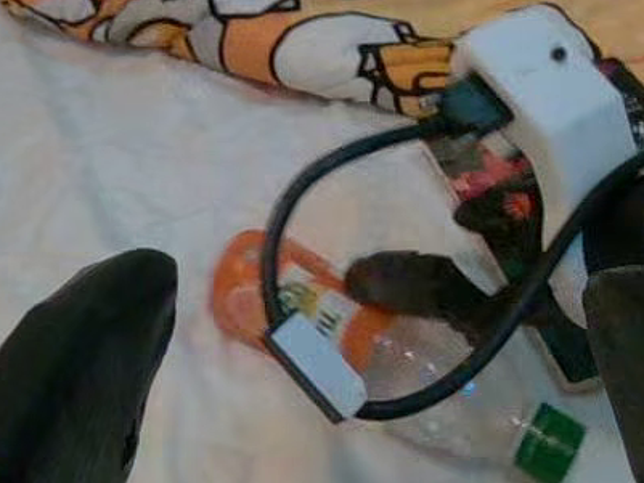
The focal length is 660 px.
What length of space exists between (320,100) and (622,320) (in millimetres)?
433

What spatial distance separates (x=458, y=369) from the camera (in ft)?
0.68

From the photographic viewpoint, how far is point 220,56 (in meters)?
0.53

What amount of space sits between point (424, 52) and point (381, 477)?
1.032 ft

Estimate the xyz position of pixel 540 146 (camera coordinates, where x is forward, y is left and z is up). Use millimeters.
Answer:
(208, -70, 30)

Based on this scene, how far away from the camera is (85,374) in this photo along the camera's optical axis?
0.07 meters

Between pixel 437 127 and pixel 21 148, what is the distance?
35.9cm

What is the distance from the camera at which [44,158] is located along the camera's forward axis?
0.46 meters

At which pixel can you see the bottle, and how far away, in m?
[429, 365], 0.305 m

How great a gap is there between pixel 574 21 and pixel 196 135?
0.30 meters

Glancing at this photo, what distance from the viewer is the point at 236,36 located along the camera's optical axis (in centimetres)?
51.4

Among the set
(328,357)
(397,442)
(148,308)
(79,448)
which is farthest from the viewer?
(397,442)

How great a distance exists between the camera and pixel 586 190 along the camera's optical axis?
209 mm

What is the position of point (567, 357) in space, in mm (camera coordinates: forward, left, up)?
(318, -119, -56)

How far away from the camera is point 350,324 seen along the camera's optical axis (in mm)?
308

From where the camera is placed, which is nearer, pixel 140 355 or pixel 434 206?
pixel 140 355

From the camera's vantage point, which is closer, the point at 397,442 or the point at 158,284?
the point at 158,284

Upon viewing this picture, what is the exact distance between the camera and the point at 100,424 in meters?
0.07
